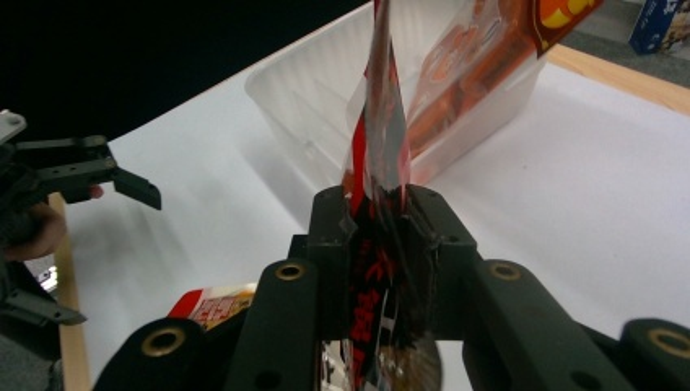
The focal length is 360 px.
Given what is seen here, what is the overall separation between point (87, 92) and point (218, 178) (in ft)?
1.950

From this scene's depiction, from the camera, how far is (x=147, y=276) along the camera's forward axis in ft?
1.007

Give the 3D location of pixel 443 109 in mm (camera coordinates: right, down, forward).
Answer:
(76, -65, 271)

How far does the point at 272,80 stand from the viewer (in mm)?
310

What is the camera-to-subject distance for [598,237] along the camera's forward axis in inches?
9.77

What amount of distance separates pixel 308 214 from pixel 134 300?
0.162m

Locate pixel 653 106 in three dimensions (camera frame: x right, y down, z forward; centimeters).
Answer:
(27.0, -7.7, 30.6)

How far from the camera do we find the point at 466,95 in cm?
24.7

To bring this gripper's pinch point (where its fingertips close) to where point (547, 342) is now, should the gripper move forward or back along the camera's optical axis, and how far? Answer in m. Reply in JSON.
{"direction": "back", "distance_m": 0.061}

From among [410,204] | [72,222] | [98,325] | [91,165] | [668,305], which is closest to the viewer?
[410,204]

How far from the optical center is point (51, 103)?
0.703m

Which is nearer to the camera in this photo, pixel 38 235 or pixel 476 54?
pixel 476 54

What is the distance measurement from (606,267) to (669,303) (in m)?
0.035

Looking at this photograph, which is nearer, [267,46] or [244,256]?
[244,256]

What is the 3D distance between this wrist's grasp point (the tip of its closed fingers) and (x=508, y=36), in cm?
16.7

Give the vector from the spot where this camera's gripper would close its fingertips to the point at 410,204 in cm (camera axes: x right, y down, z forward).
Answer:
(0.9, -0.4, -1.8)

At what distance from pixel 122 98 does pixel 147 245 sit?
63.2cm

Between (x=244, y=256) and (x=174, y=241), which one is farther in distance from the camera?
(x=174, y=241)

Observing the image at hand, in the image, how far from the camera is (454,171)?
307 millimetres

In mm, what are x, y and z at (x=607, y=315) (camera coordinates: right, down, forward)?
(164, 75, 218)

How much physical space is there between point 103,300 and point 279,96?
0.764ft

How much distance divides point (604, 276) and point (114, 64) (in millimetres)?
914

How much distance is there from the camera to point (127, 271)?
1.029ft

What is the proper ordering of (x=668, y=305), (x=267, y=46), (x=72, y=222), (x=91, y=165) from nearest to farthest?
(x=668, y=305) → (x=91, y=165) → (x=72, y=222) → (x=267, y=46)

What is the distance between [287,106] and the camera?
0.329 metres

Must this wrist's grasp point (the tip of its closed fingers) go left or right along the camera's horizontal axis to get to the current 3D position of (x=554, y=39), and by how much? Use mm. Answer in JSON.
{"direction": "right", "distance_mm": 95}

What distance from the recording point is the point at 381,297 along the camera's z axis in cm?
8.3
